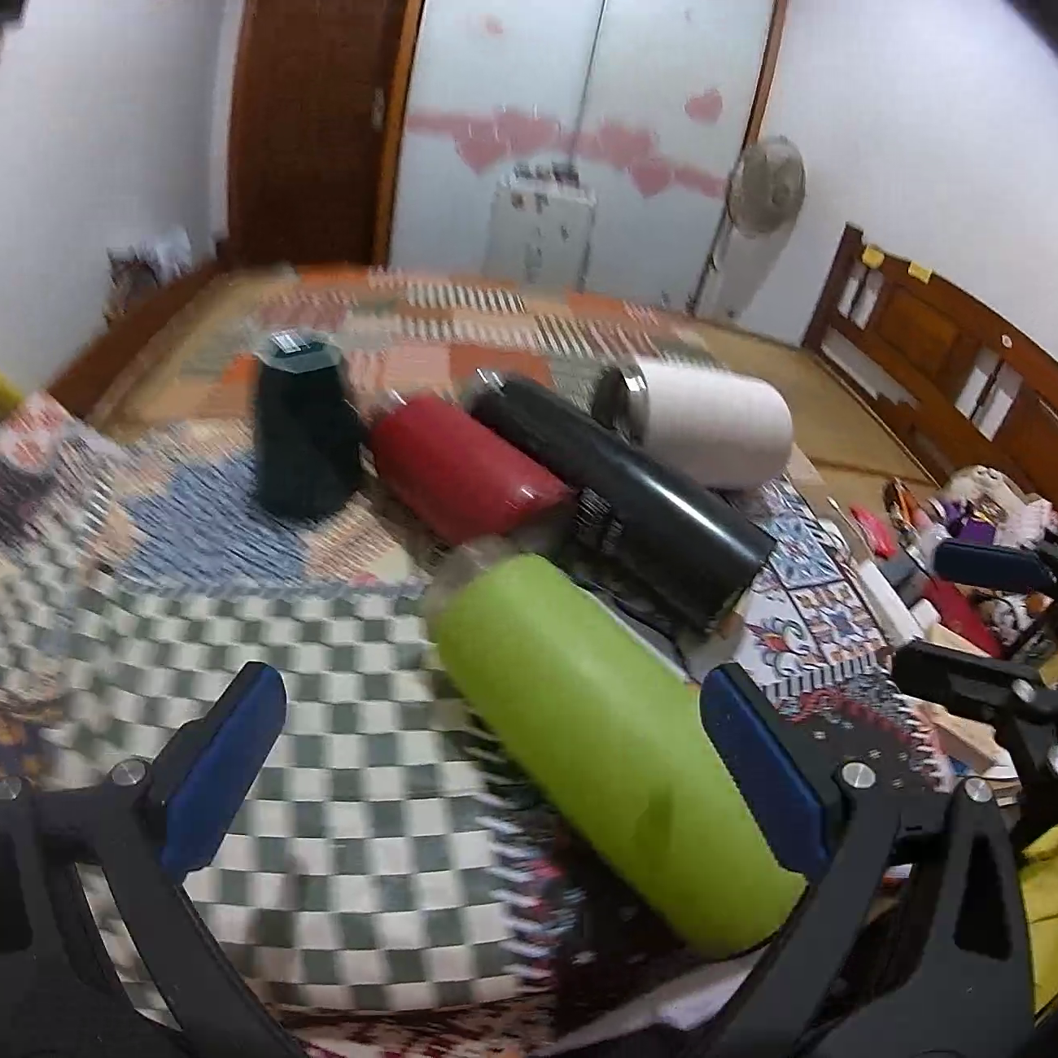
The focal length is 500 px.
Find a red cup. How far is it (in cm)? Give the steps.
Position in the image: (465, 472)
Edge pixels: (424, 526), (492, 431)
Apparent size = sqrt((492 - 424)^2 + (526 - 431)^2) = 117 px
Actual size: about 5.9 cm
Distance = focal length * actual size / apparent size = 500 * 5.9 / 117 = 25.2 cm
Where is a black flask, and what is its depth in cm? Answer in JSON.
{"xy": [640, 504], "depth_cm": 23.3}
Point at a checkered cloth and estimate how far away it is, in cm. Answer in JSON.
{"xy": [298, 700], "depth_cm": 18.9}
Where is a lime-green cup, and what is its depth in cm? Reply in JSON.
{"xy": [607, 732], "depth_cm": 14.2}
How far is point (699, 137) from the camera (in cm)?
153.2
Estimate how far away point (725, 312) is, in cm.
194.1
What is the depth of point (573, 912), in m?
0.137
